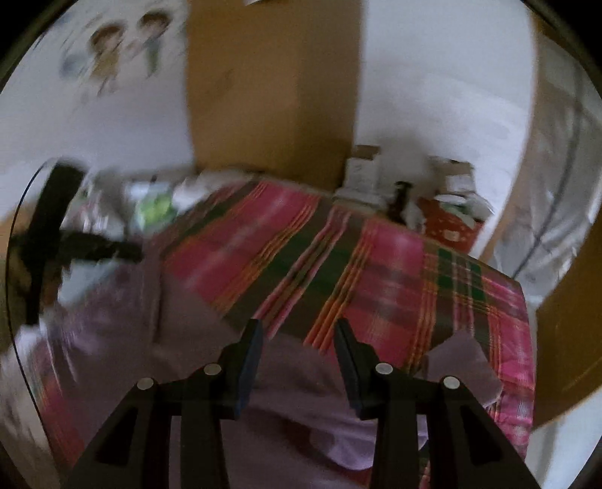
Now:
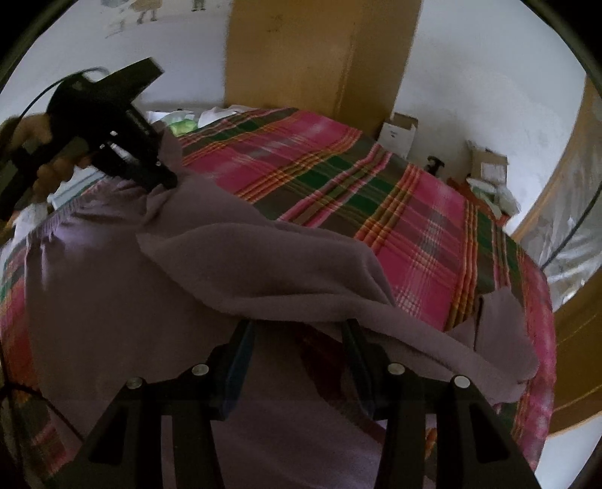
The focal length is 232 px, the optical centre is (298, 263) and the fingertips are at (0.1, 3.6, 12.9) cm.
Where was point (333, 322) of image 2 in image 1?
[300, 414]
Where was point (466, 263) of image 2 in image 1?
[423, 315]
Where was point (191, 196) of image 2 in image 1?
[179, 316]
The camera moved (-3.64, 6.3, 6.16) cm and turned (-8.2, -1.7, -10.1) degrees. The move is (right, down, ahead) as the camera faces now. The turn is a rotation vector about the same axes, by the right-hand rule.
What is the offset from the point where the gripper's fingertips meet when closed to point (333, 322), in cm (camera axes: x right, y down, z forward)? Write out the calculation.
Same point in image 1: (300, 414)
Lens distortion: too large to triangulate
Estimated depth ≈ 12.8 cm
Right of the camera = (x − centre x) × depth ÷ focal length = (333 − 298) × 12.8 ÷ 232 = 1.9 cm
Down from the camera = (y − centre y) × depth ÷ focal length = (322 − 263) × 12.8 ÷ 232 = 3.3 cm
From the fingertips = (right, down, depth) − fingertips = (1.9, 3.3, 12.8) − (0.1, 3.6, 12.9) = (1.8, -0.3, -0.1) cm
Between the fingers? yes
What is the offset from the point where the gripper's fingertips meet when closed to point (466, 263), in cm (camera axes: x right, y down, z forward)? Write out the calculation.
Same point in image 1: (423, 315)
Lens distortion: too large to triangulate
Estimated depth ≈ 23.8 cm
Right of the camera ≈ 21.3 cm
Down from the camera ≈ -0.1 cm
From the fingertips = (right, down, depth) − fingertips = (21.3, -0.1, 23.8) − (0.1, 3.6, 12.9) = (21.2, -3.7, 10.9) cm
Between the fingers? no
